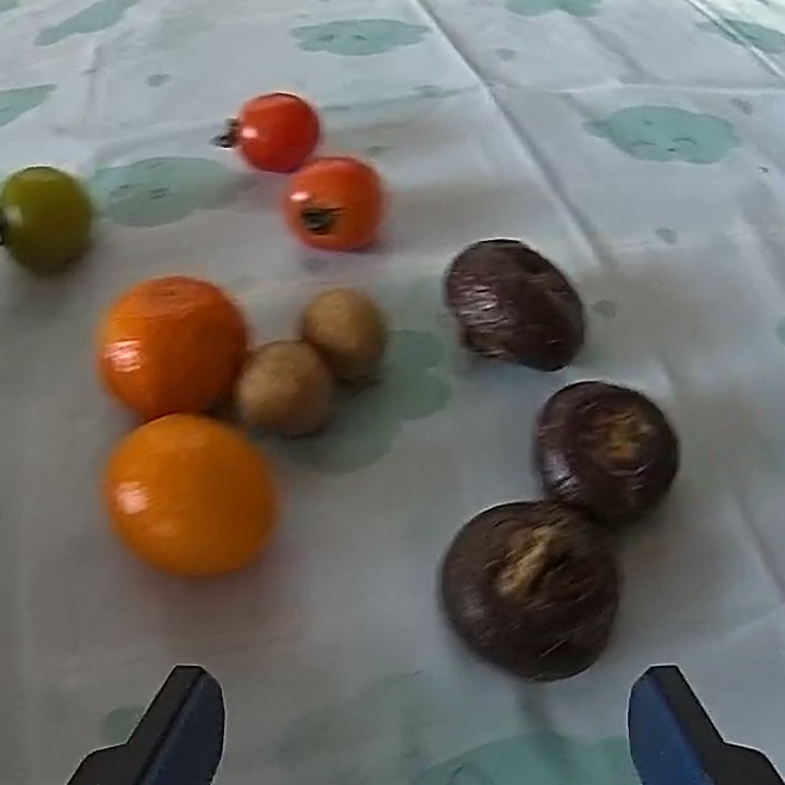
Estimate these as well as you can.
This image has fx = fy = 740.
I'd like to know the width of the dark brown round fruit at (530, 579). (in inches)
1.5
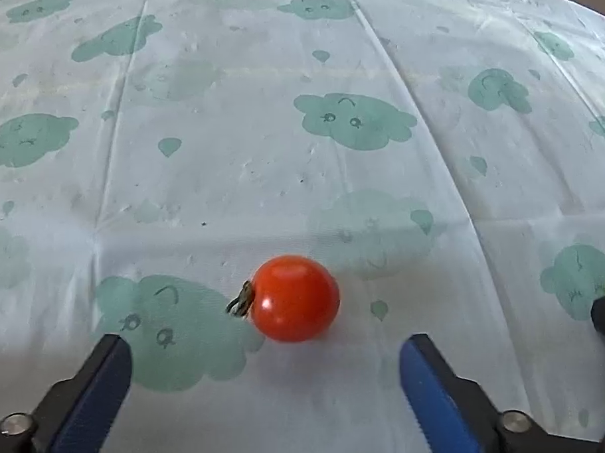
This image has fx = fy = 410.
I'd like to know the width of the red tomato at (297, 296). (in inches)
1.1
